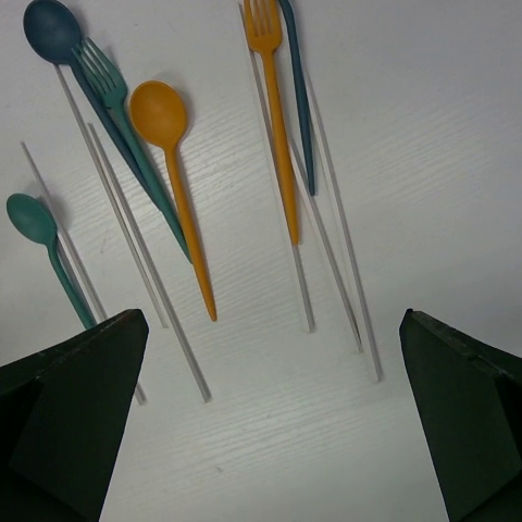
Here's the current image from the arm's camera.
Operator: Which side of the blue spoon near [51, 30], left or right in the camera view, faces away from the teal fork near [143, 162]?
Options: left | right
Robot: left
Operator: Turning the camera which way, left or right, would succeed in moving the orange spoon near [182, 196] toward the centre of the frame?
Options: right | left
Robot: left
Operator: If the image were rotated a full 360 degrees, which side would the teal fork near [143, 162] be on, left or right?
Options: left | right
Robot: left
